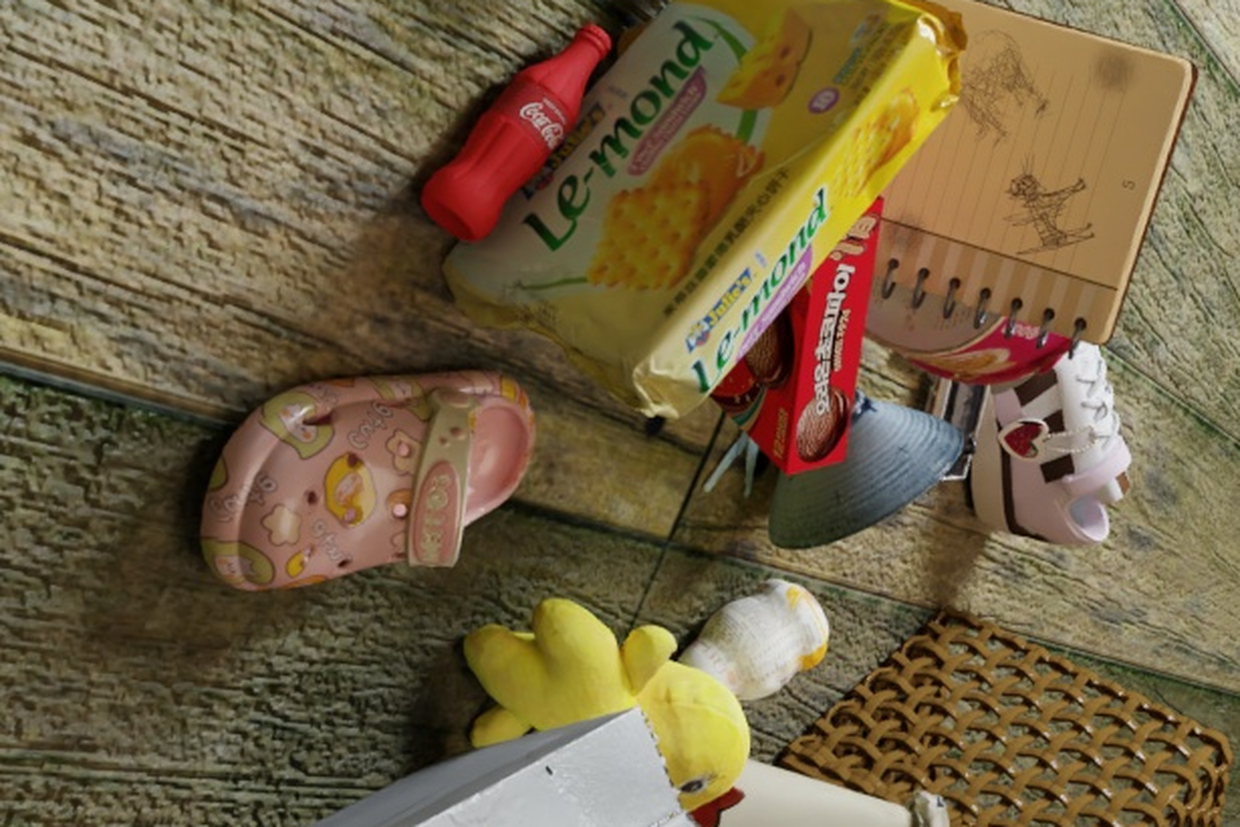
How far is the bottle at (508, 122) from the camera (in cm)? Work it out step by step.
Opposite edges: (603, 29), (441, 227)
True size across the line of sight ≈ 11.9 cm
Size in pixels = √((603 - 441)² + (227 - 29)²) = 256 px
Focal length ≈ 1850 px
Depth = focal length × true size / size in pixels = 1850 × 11.9 / 256 = 86.0 cm
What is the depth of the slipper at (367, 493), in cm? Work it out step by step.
Opposite edges: (203, 497), (531, 453)
True size across the line of sight ≈ 15.2 cm
Size in pixels = √((531 - 203)² + (497 - 453)²) = 331 px
Depth = focal length × true size / size in pixels = 1850 × 15.2 / 331 = 85.0 cm
